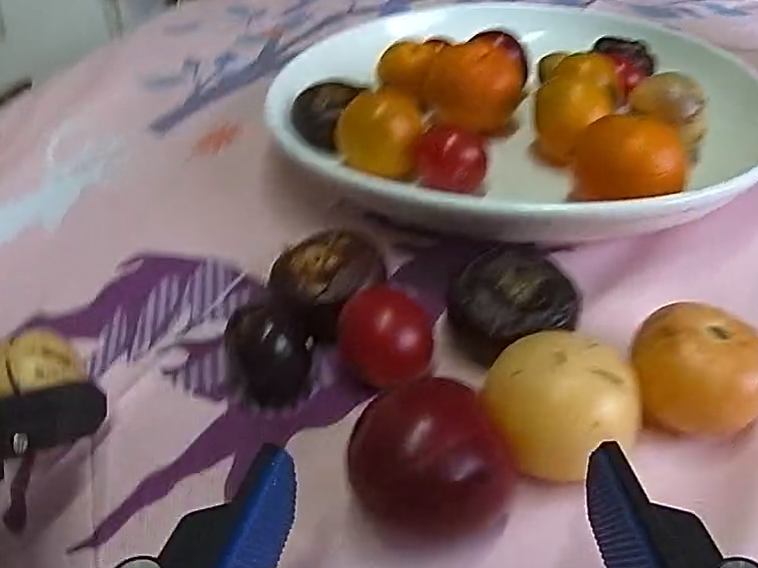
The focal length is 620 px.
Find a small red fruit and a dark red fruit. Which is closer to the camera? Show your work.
Small red fruit: pixel (385, 332), depth ≈ 17.4 cm
Dark red fruit: pixel (432, 457), depth ≈ 13.1 cm
Comparison: 13.1 < 17.4
Answer: dark red fruit
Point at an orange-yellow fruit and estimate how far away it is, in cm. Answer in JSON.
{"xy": [702, 370], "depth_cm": 15.2}
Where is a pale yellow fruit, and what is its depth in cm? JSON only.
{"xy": [561, 404], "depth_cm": 14.6}
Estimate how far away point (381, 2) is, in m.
0.497
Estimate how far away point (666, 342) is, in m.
0.159
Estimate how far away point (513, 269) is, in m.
0.194
